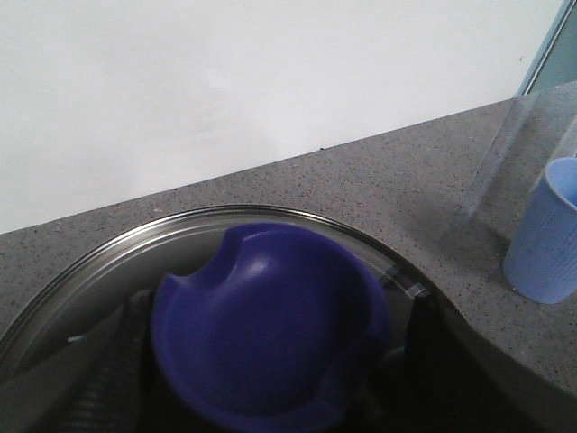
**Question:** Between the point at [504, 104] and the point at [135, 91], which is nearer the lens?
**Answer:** The point at [135, 91] is the nearer one.

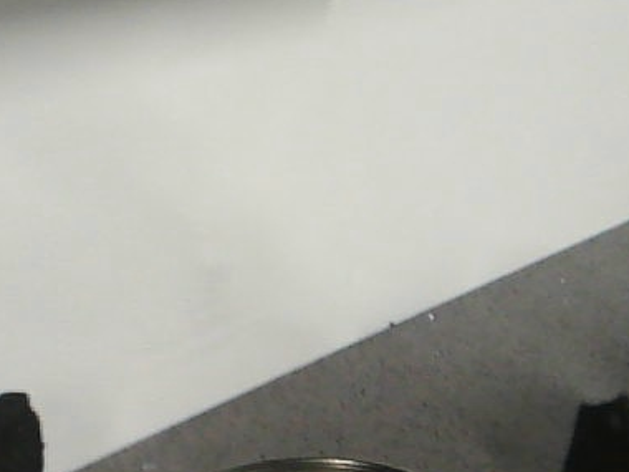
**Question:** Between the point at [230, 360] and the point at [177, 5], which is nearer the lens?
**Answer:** The point at [177, 5] is the nearer one.

